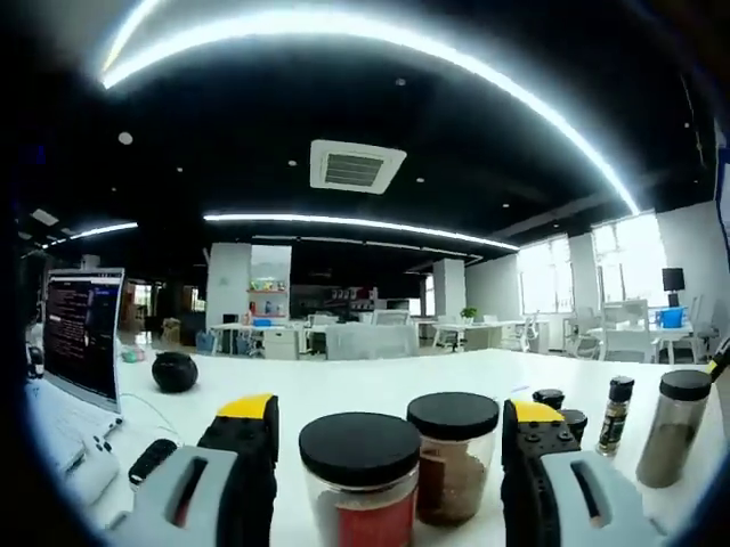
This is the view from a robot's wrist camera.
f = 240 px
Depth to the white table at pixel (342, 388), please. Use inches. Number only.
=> 23.9
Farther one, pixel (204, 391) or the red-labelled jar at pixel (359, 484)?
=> pixel (204, 391)
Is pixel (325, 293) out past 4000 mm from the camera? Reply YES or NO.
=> YES.
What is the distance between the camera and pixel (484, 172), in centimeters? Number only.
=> 248.4
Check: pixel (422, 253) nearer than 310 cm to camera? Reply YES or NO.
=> NO.
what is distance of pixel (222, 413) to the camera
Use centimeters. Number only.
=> 7.4
